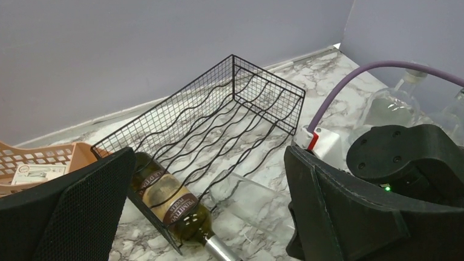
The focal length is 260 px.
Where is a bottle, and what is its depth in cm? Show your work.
Position in the image: (182, 214)
Edge pixels: (167, 226), (197, 198)
Size in pixels = √((197 - 167)² + (226 - 198)²) = 41 px
Actual size ≈ 6.4 cm
Depth = focal length × actual size / size in pixels = 260 × 6.4 / 41 = 40.6 cm
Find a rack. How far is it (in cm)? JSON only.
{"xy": [235, 109], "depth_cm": 70.1}
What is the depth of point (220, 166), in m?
0.58
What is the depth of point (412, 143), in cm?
19.6
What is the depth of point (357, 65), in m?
0.82
